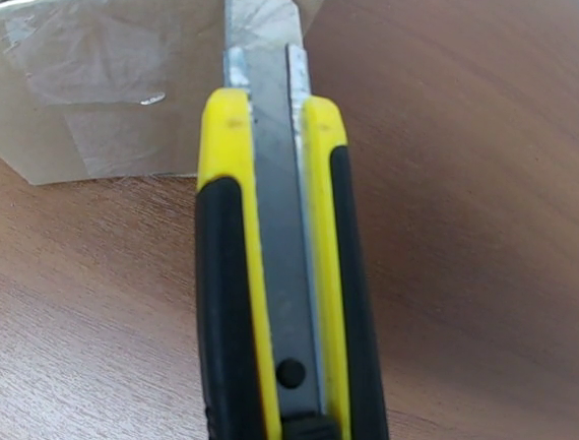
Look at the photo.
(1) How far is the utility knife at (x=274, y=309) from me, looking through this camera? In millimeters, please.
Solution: 72 millimeters
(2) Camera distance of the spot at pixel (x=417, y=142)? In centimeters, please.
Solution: 28.0 centimeters
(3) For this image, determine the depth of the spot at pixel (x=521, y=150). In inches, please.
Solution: 11.9 inches
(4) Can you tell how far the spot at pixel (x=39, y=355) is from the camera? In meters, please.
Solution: 0.204 meters
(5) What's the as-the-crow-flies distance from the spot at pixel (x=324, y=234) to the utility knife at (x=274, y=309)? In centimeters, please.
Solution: 1.5 centimeters
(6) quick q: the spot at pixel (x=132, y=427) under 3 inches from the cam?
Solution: No
